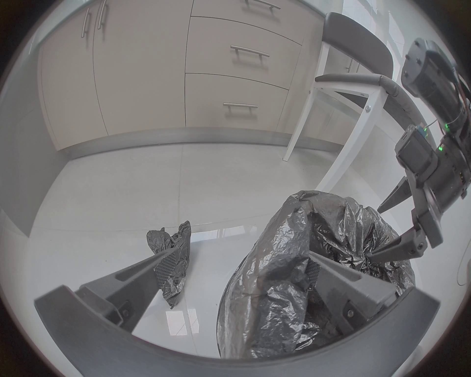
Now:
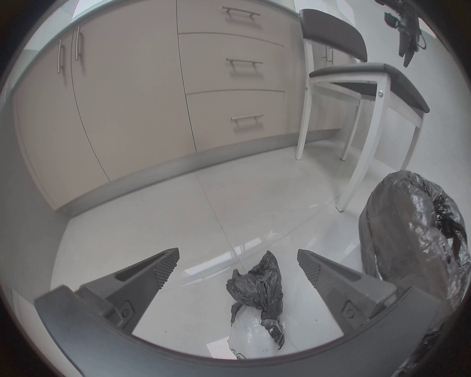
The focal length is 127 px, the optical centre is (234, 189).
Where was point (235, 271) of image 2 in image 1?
[163, 228]
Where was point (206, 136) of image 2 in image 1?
[197, 114]
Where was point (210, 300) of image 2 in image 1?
[143, 248]
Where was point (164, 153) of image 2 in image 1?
[157, 121]
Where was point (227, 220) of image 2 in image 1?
[186, 192]
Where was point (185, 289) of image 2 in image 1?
[131, 234]
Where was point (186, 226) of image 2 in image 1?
[153, 187]
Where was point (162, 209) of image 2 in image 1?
[142, 169]
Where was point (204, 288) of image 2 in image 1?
[144, 237]
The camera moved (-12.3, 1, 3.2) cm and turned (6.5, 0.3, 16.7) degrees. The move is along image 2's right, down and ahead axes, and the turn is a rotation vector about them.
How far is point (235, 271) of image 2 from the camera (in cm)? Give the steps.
In image 1: (163, 228)
Lens distortion: too large to triangulate
Depth ≈ 20.0 cm
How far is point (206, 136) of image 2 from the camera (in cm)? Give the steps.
In image 1: (197, 114)
Lens distortion: too large to triangulate
Depth ≈ 47.4 cm
